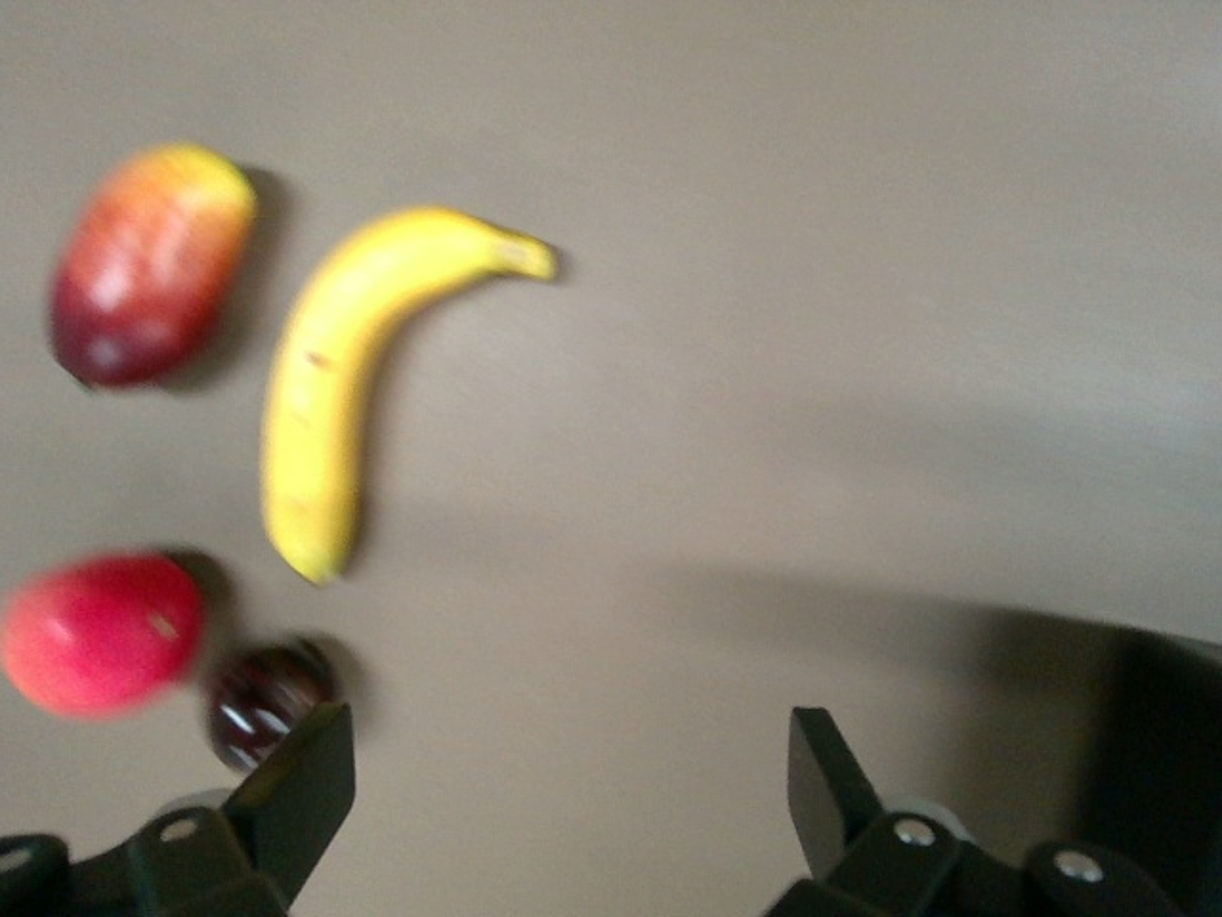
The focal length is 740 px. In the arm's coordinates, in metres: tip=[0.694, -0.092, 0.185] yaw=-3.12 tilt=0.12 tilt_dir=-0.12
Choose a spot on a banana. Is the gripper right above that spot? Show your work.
Banana: at (409, 258)
Where the gripper would land: (642, 570)
Error right in the image ≈ -0.094 m
Error up in the image ≈ 0.141 m
Image right, in the arm's axes = (cos(yaw), sin(yaw)) = (cos(-3.12), sin(-3.12)) = (-1.000, -0.022)
Image up, in the arm's axes = (-sin(yaw), cos(yaw)) = (0.022, -1.000)
Move = error right × image right + error up × image up = -0.094 × (-1.000, -0.022) + 0.141 × (0.022, -1.000) = (0.097, -0.139) m
New position = tip + move = (0.694, -0.092) + (0.097, -0.139) = (0.791, -0.231) m
Distance to move = √(0.097² + (-0.139)²) = 0.169 m
Lined up (within 0.02 m)? 0.169 ≥ 0.02, so no
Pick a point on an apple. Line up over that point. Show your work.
Apple: at (100, 631)
Where the gripper would land: (642, 570)
Error right in the image ≈ -0.233 m
Error up in the image ≈ -0.017 m
Image right, in the arm's axes = (cos(yaw), sin(yaw)) = (cos(-3.12), sin(-3.12)) = (-1.000, -0.022)
Image up, in the arm's axes = (-sin(yaw), cos(yaw)) = (0.022, -1.000)
Move = error right × image right + error up × image up = -0.233 × (-1.000, -0.022) + (-0.017) × (0.022, -1.000) = (0.233, 0.022) m
New position = tip + move = (0.694, -0.092) + (0.233, 0.022) = (0.927, -0.070) m
Distance to move = √(0.233² + 0.022²) = 0.234 m
Lined up before the move (within 0.02 m)? 0.234 ≥ 0.02, so no
